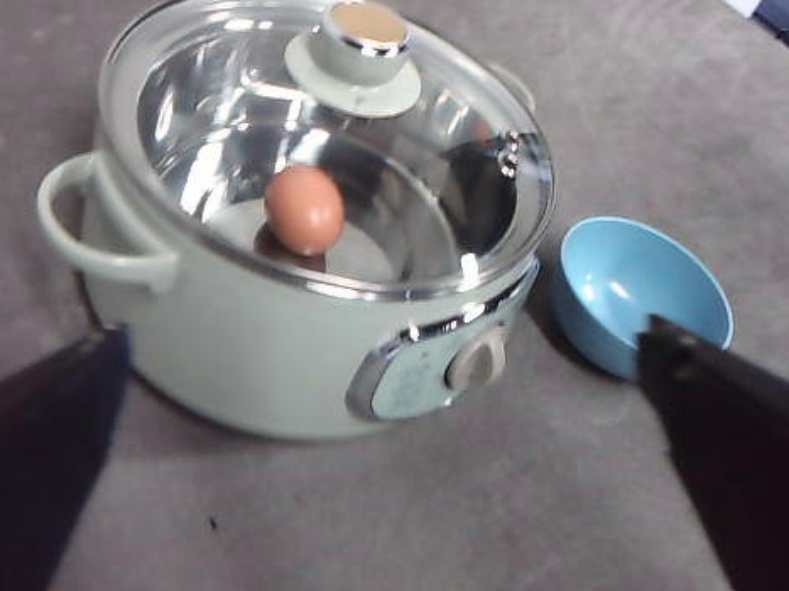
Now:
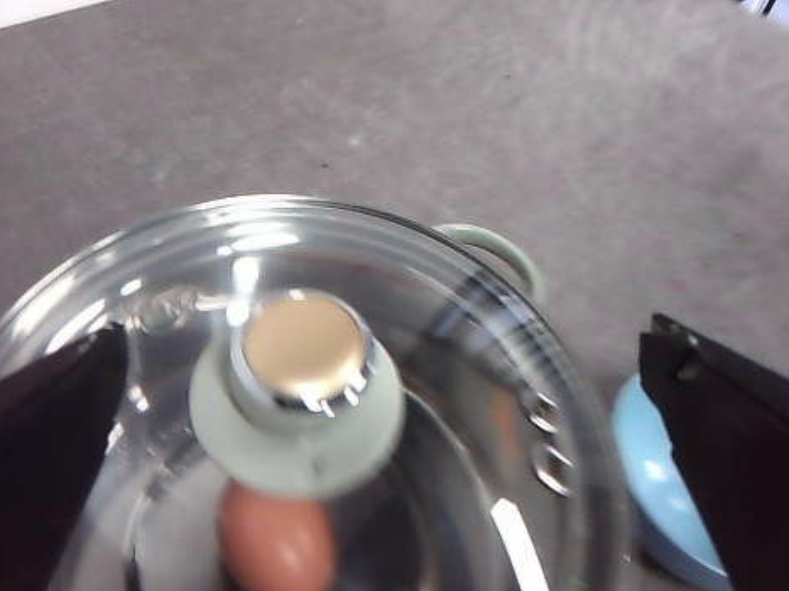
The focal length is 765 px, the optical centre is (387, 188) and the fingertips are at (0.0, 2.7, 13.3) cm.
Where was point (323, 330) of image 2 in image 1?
[382, 23]
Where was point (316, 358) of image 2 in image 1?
[374, 34]
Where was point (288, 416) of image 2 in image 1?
[350, 51]
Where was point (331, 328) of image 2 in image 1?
[388, 23]
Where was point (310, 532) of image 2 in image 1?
[330, 206]
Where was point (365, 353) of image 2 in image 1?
[404, 42]
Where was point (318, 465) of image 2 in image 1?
[359, 100]
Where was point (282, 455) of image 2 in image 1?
[339, 89]
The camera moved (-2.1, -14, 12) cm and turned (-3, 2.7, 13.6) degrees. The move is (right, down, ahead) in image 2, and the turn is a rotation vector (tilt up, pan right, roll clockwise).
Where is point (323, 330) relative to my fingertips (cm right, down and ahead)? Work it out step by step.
Match in image 1: (382, 23)
Lens distortion: small
Corrected for the turn = (382, 23) rotated by (3, -2.7, -13.6) degrees = (302, -9)
Shift in y = -9 - 330 = -339 px
Pixels from centre = -9 - 188 = -197 px
Depth = (focal length · move down - pixels from centre · move ahead) / shift = (765 · (-14) - (-197) · 12) / (-339) = (-10710 - (-2364)) / (-339) = -8346 / (-339) = 24.6 cm
Right of the camera = (x - centre x) · depth / focal length = (323 - 387) · 24.6 / 765 = -2.1 cm
Down from the camera = (y - centre y) · depth / focal length = (330 - 188) · 24.6 / 765 = 4.6 cm
From the fingertips = (right, down, depth) - fingertips = (-2.1, 4.6, 24.6) - (0.0, 2.7, 13.3) = (-2.1, 1.9, 11.3) cm
Between the fingers? no
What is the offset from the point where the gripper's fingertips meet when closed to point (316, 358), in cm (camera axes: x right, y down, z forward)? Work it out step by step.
Match in image 1: (374, 34)
Lens distortion: small
Corrected for the turn = (374, 34) rotated by (3, -2.7, -13.6) degrees = (297, 3)
Shift in y = 3 - 358 = -355 px
Pixels from centre = 3 - 188 = -185 px
Depth = (focal length · move down - pixels from centre · move ahead) / shift = (765 · (-14) - (-185) · 12) / (-355) = (-10710 - (-2220)) / (-355) = -8490 / (-355) = 23.9 cm
Right of the camera = (x - centre x) · depth / focal length = (316 - 387) · 23.9 / 765 = -2.2 cm
Down from the camera = (y - centre y) · depth / focal length = (358 - 188) · 23.9 / 765 = 5.3 cm
From the fingertips = (right, down, depth) - fingertips = (-2.2, 5.3, 23.9) - (0.0, 2.7, 13.3) = (-2.2, 2.6, 10.6) cm
Between the fingers? no
